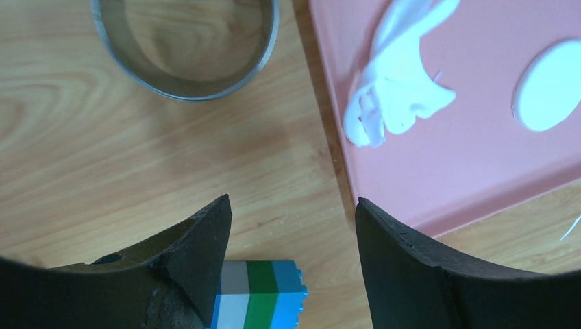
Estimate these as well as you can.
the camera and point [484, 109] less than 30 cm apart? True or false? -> true
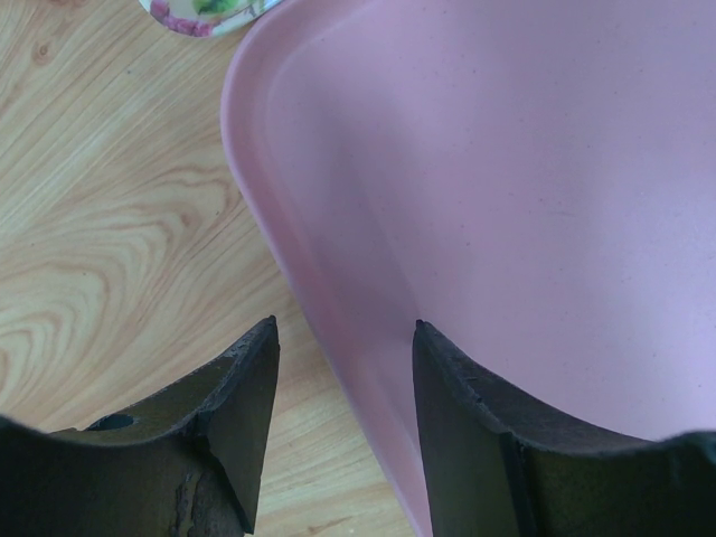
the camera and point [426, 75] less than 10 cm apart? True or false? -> false
